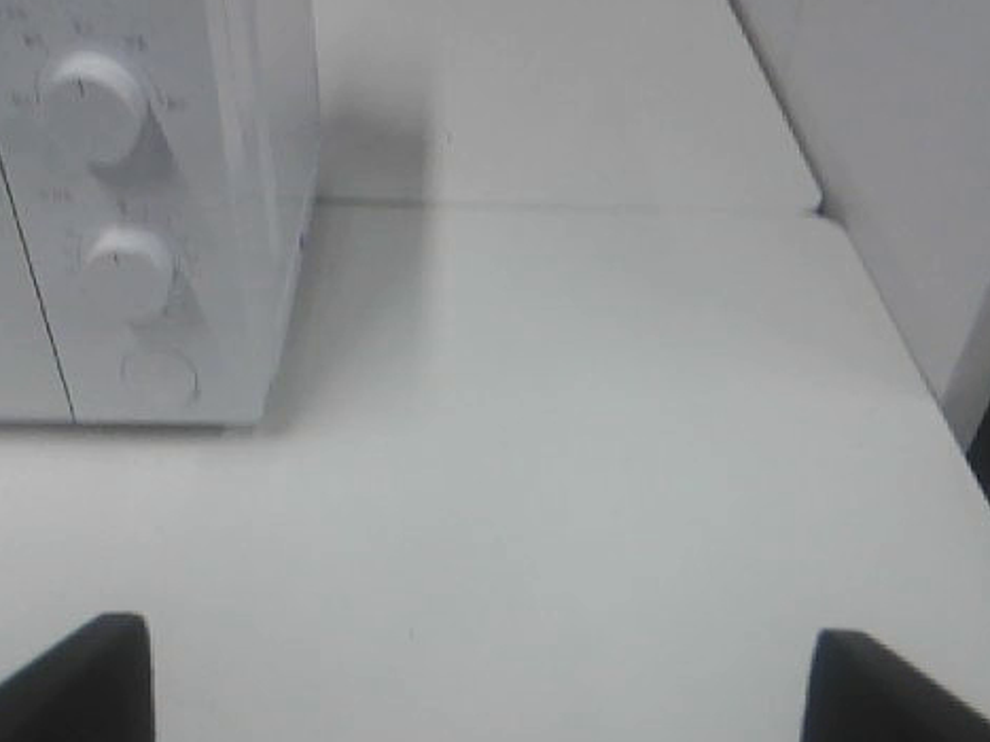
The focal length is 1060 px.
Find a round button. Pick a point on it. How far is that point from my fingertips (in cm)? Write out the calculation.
Where the fingertips would meet: pixel (492, 695), depth ≈ 12.0 cm
Round button: pixel (96, 107), depth ≈ 40.8 cm
Ahead = object depth − fingertip depth = 40.8 − 12.0 = 28.8 cm
Right of the fingertips ≈ -15.1 cm
Down from the fingertips ≈ -15.1 cm
Straight-line distance = √(ahead² + right² + down²) = √(28.8² + (-15.1)² + (-15.1)²) = 35.9 cm
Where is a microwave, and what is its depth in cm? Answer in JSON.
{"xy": [68, 138], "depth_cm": 41.6}
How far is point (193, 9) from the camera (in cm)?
40.1
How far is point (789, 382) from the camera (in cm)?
59.5
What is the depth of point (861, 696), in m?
0.11
